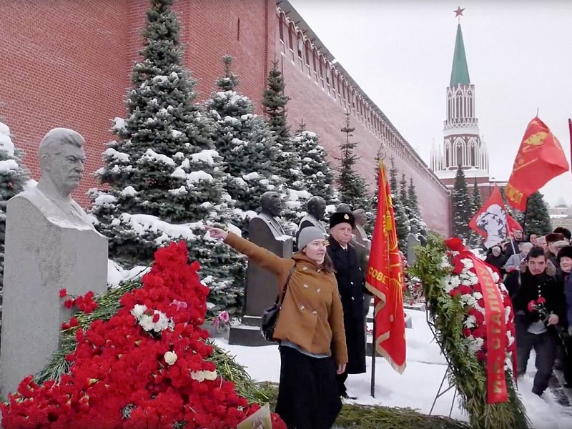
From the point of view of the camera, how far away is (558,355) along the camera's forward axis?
616cm

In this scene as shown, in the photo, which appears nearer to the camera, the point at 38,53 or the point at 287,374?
the point at 287,374

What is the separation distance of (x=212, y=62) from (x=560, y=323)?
12520 mm

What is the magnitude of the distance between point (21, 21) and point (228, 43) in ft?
20.9

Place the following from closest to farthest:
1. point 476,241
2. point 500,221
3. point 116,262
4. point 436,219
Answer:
point 116,262, point 500,221, point 476,241, point 436,219

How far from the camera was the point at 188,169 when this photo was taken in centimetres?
899

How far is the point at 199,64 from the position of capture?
582 inches

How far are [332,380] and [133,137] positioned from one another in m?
6.71

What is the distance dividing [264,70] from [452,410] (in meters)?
16.7

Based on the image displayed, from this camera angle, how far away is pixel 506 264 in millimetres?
8894

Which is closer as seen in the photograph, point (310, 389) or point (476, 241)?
point (310, 389)

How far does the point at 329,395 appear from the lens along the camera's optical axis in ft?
11.9

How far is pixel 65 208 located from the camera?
12.3 ft

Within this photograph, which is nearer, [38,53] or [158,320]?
[158,320]

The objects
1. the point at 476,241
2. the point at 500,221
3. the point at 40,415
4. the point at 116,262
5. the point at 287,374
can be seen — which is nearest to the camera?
the point at 40,415

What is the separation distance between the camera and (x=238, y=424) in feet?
10.5

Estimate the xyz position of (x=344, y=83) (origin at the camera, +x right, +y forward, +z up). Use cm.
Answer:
(382, 3479, 849)

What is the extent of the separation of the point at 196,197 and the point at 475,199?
6683 centimetres

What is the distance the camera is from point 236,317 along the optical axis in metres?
9.37

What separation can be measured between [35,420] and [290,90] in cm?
2179

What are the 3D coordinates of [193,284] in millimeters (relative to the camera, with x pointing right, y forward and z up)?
(-636, 3720, -479)

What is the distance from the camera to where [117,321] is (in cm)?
337

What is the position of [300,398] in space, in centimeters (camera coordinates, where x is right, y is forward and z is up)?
(10, 351, -120)
